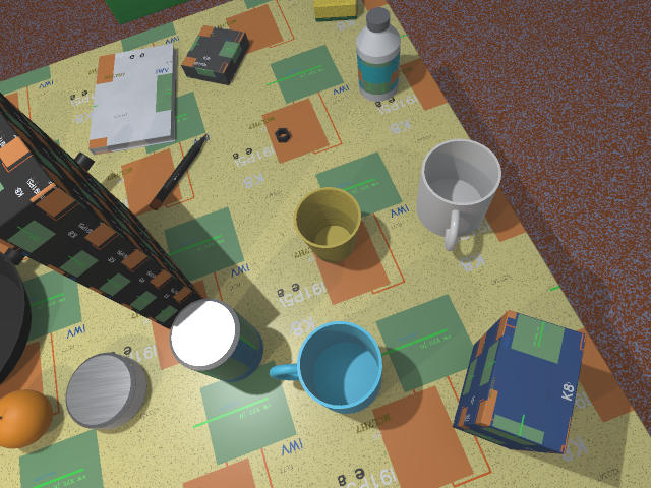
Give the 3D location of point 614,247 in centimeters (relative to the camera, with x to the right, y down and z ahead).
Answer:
(78.7, 1.0, 124.1)

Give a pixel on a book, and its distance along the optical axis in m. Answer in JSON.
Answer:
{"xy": [134, 100], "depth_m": 0.720}

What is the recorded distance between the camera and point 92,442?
0.539 m

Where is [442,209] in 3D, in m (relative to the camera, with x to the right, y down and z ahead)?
(0.136, -0.039, 0.529)

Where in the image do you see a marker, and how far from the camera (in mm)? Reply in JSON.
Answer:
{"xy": [177, 174], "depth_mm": 660}

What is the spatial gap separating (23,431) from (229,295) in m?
0.266

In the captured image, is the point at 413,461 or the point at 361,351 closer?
the point at 413,461

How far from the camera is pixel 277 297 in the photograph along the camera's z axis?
58.3 cm

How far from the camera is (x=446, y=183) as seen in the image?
615 millimetres

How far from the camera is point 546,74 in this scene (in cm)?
148.8

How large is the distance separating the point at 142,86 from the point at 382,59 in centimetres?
38.7

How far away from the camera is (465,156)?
56.4cm

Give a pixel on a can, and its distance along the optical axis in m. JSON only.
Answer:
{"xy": [216, 341], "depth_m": 0.456}

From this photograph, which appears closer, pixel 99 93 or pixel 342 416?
pixel 342 416

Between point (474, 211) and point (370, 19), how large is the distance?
278 millimetres

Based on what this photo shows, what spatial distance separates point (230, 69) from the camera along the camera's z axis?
0.721 metres

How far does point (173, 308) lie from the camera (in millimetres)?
534

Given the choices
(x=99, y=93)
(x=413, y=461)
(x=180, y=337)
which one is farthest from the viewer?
(x=99, y=93)

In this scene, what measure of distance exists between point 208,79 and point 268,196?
243 millimetres

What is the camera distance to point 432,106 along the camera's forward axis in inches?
26.45
